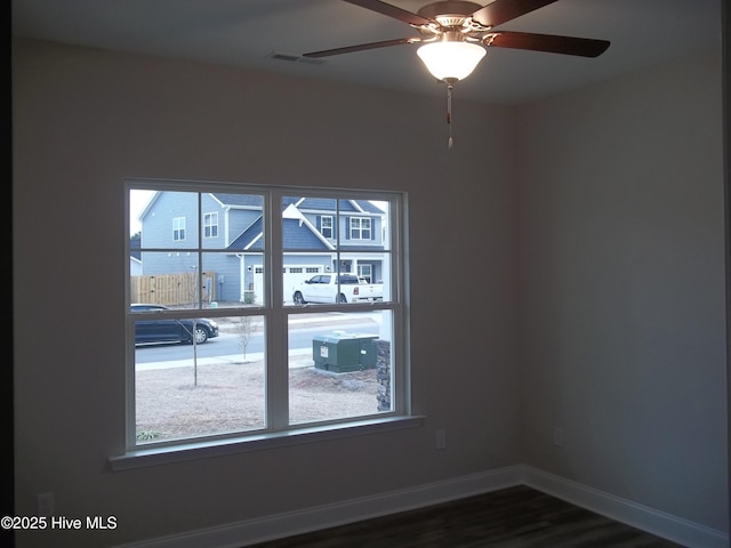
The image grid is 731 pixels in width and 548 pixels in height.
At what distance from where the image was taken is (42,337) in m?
3.23

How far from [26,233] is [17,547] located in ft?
4.95

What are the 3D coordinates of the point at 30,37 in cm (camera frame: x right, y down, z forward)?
(-161, -114, 316)

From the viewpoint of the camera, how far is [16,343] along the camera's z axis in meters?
3.17

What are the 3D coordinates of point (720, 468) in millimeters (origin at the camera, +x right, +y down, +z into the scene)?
(1872, 1028, 3475)

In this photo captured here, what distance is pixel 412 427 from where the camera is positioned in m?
4.26

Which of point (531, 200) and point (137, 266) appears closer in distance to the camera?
point (137, 266)

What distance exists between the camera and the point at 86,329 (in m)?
3.34

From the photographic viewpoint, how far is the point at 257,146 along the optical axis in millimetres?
3777

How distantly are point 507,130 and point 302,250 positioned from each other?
180 cm

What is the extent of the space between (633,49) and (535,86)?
2.53 ft

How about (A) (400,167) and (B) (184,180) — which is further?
(A) (400,167)

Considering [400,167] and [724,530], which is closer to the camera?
[724,530]

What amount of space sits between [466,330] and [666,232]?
142cm

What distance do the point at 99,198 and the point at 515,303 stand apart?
113 inches

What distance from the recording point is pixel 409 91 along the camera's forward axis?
4266mm

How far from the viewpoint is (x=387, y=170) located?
421cm

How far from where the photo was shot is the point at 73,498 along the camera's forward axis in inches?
129

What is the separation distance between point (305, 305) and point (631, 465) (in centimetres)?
218

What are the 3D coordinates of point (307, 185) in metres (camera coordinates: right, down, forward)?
(-0.34, -0.53, 3.94)

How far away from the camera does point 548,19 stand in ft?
9.81
